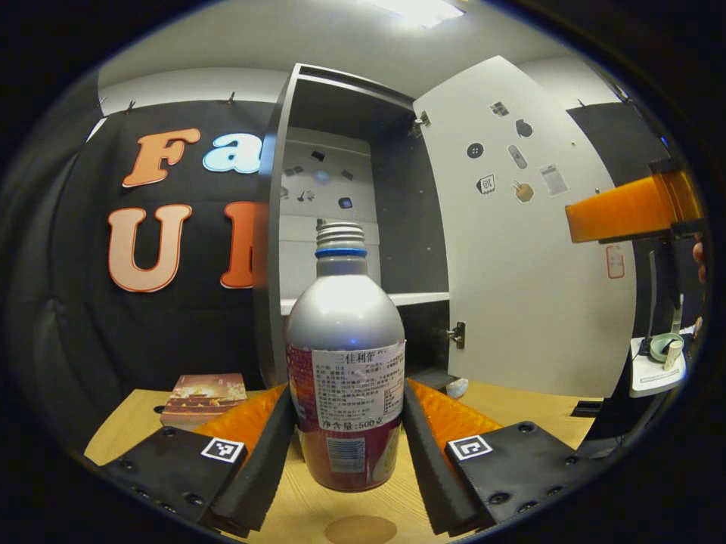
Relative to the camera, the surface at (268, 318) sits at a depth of 31.0 cm.
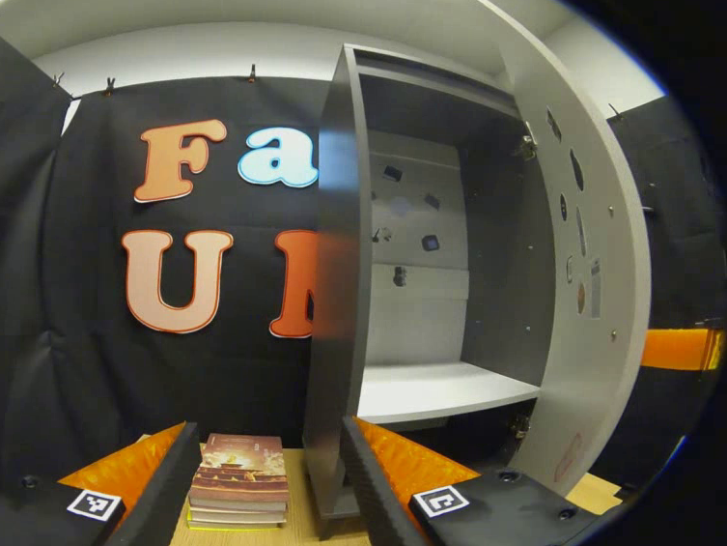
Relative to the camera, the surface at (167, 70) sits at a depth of 73.8 cm.
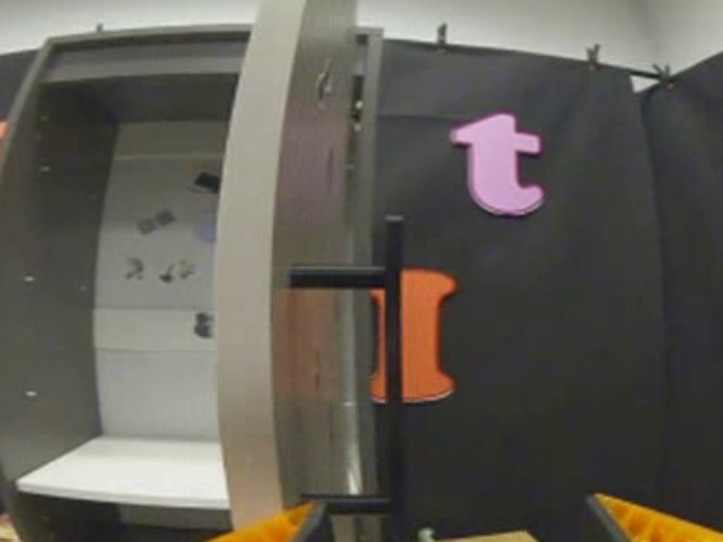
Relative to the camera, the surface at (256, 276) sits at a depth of 13.3 cm.
